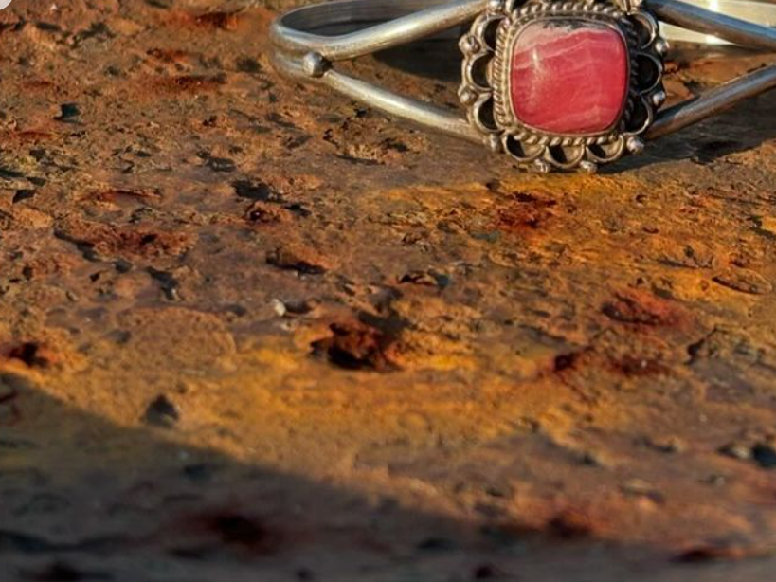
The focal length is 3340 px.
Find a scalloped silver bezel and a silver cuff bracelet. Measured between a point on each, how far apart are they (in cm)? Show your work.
Scalloped silver bezel: pixel (565, 8), depth ≈ 35.4 cm
Silver cuff bracelet: pixel (564, 57), depth ≈ 35.3 cm
Gap across the image ≈ 0.5 cm
Depth gap = 35.4 - 35.3 = 0.1 cm
Total distance = √(gap across the image² + depth gap²) = √(0.5² + 0.1²) = 0.5 cm
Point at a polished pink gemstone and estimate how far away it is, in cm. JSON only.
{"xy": [568, 77], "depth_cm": 35.0}
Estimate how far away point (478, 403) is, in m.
0.305
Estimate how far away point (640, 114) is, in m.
0.353
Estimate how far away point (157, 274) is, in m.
0.323
